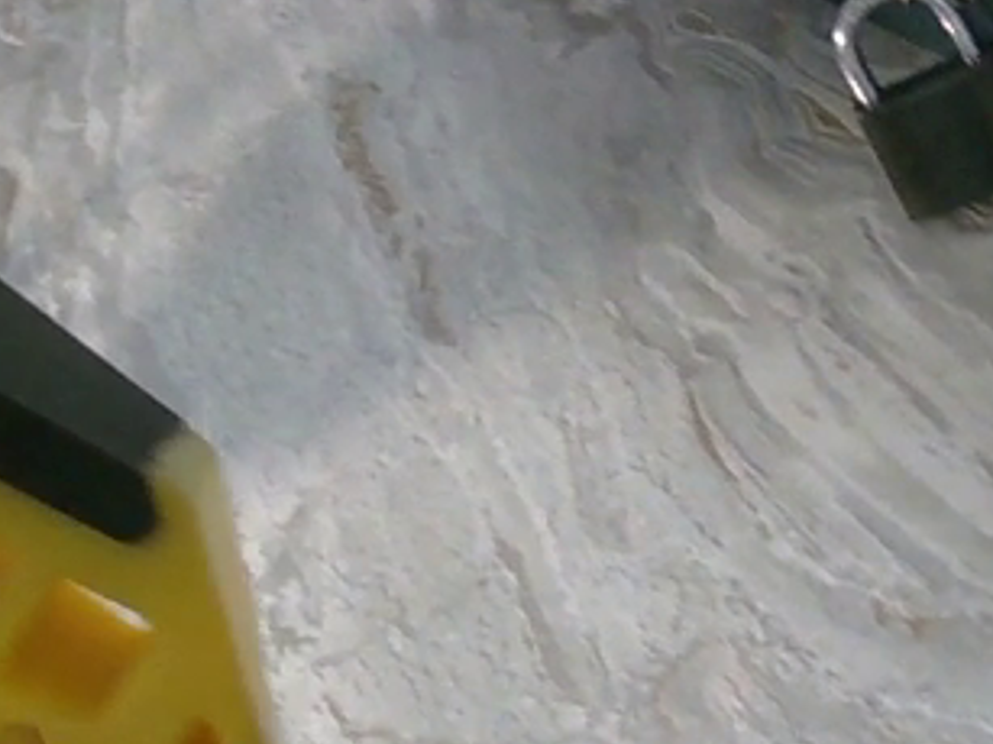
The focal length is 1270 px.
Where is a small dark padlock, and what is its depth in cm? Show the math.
Pixel: (952, 131)
Opposite edges: (844, 83), (969, 23)
Size in pixels = √((969 − 844)² + (83 − 23)²) = 139 px
Real size ≈ 2.7 cm
Distance = focal length × real size ÷ size in pixels = 1270 × 2.7 ÷ 139 = 24.7 cm
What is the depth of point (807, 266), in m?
0.29
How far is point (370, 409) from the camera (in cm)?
34.8
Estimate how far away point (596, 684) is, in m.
0.28
